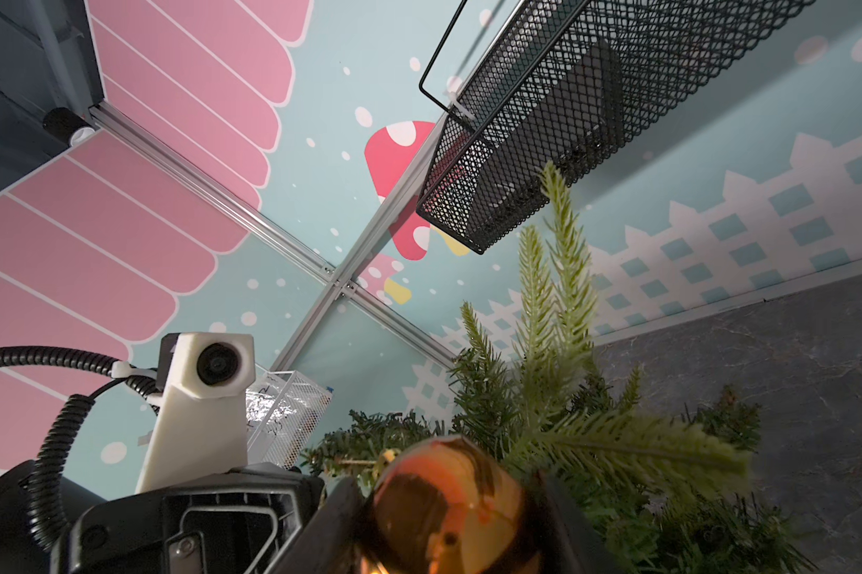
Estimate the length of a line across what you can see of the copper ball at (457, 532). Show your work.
True size: about 3.8 cm
Edge pixels: (358, 532), (534, 532)
Apparent size = 534 - 358 = 176 px
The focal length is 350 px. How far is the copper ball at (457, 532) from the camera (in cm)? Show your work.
Distance = focal length * true size / apparent size = 350 * 3.8 / 176 = 7.6 cm
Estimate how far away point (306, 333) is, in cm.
77.6
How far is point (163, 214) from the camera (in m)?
0.710
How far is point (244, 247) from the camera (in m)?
0.776
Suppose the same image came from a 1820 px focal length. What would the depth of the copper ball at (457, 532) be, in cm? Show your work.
Distance = focal length * true size / apparent size = 1820 * 3.8 / 176 = 39.3 cm
